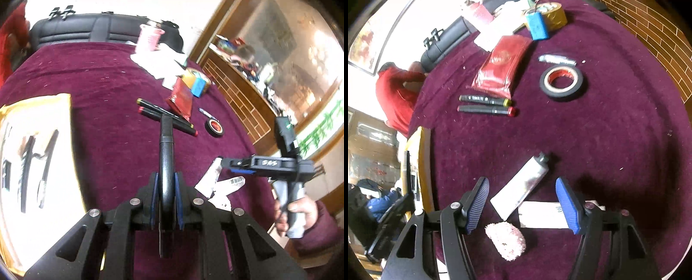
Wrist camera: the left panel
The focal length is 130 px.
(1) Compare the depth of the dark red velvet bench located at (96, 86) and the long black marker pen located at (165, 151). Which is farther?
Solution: The more distant is the dark red velvet bench.
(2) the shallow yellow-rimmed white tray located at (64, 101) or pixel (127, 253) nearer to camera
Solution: I'd say pixel (127, 253).
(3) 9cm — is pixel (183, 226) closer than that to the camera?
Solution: yes
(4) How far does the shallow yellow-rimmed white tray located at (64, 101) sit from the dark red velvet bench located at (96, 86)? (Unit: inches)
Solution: My estimate is 4.8in.
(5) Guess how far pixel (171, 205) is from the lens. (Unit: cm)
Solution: It's 10.2cm away.
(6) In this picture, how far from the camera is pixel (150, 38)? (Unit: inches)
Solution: Approximately 16.3in.
